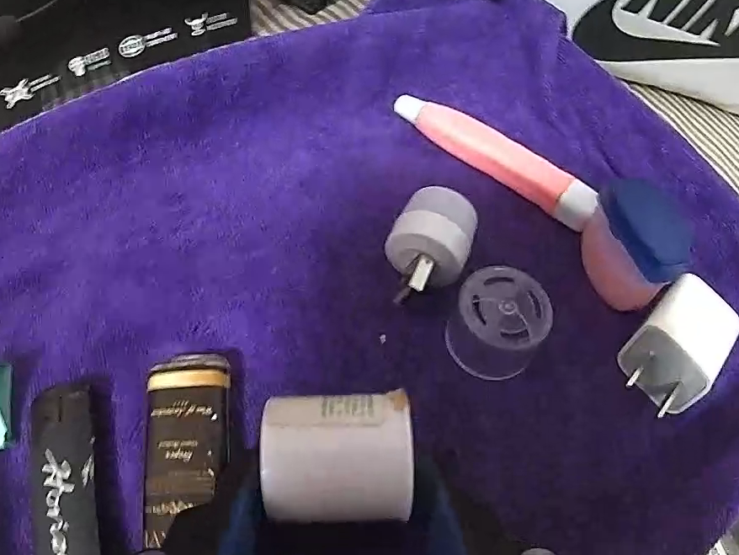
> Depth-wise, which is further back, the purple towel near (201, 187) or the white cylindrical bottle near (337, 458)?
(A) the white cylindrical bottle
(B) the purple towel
B
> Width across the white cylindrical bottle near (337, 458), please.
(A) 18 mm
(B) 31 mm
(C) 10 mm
B
